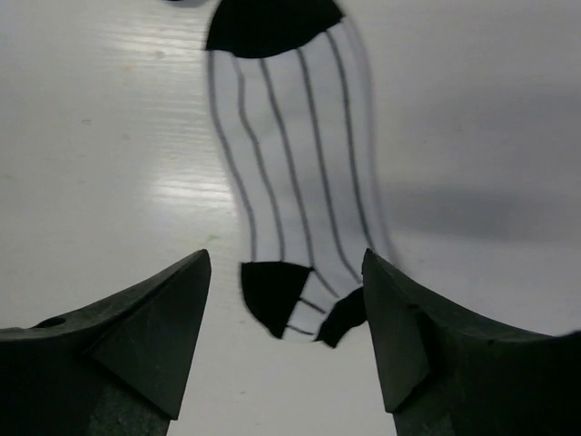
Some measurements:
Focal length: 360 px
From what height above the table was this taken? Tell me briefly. It's 0.196 meters up.
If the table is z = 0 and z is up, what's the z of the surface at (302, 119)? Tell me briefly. Its height is 0.000 meters.
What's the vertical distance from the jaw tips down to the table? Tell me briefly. I'd estimate 0.065 meters.
